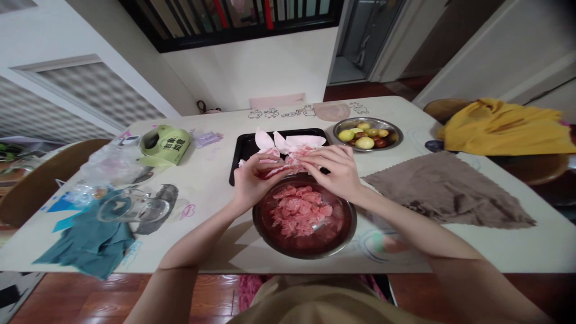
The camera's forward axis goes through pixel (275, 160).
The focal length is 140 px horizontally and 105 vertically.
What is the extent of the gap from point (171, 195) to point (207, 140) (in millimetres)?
294

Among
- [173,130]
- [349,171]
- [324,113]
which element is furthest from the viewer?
[324,113]

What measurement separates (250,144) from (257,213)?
1.140 feet

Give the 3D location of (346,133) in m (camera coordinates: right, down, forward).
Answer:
(0.232, -0.117, 0.461)

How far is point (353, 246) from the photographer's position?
0.313 metres

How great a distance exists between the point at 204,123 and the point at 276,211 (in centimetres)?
65.7

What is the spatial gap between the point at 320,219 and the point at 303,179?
13.3 cm

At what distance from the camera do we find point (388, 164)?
1.448 feet

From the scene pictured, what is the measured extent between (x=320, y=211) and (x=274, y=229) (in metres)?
0.123

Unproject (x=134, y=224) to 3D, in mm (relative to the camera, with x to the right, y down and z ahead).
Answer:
(-409, 246, 411)

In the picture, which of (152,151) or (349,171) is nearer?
(349,171)

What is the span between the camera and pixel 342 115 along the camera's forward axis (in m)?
0.608

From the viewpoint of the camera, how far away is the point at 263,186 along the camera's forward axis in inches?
9.66

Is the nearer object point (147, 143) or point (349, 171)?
point (349, 171)

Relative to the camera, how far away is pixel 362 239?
319mm

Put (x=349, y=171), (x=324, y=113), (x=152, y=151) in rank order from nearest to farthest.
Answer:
(x=349, y=171) < (x=152, y=151) < (x=324, y=113)

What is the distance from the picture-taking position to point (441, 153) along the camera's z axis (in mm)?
439

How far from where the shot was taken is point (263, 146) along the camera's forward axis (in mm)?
512

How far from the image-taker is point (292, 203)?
340 millimetres

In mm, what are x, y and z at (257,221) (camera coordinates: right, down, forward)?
(-40, 174, 307)

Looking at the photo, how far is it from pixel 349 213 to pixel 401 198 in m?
0.178

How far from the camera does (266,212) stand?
348 mm
